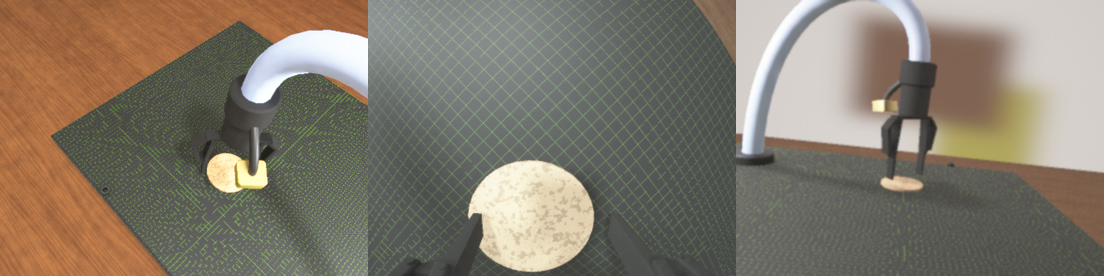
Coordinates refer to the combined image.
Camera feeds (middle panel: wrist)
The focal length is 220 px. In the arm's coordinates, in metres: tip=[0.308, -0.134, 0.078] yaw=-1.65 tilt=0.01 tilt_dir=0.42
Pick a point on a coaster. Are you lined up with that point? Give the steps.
Coaster: at (532, 215)
Spot straight below the gripper: (546, 219)
Offset right in the image ~ -0.009 m
Offset up in the image ~ 0.001 m
Image right, in the arm's axes = (cos(yaw), sin(yaw)) = (cos(-1.65), sin(-1.65)) = (-0.079, -0.997)
Image up, in the arm's axes = (-sin(yaw), cos(yaw)) = (0.997, -0.079)
Move = offset right * image right + offset up * image up = -0.009 * (-0.079, -0.997) + 0.001 * (0.997, -0.079) = (0.002, 0.009) m
Goal = tip + move = (0.308, -0.134) + (0.002, 0.009) = (0.310, -0.125) m
Distance to move = sqrt(0.002**2 + 0.009**2) = 0.009 m
Lined up (within 0.02 m)? 0.009 < 0.02, so yes
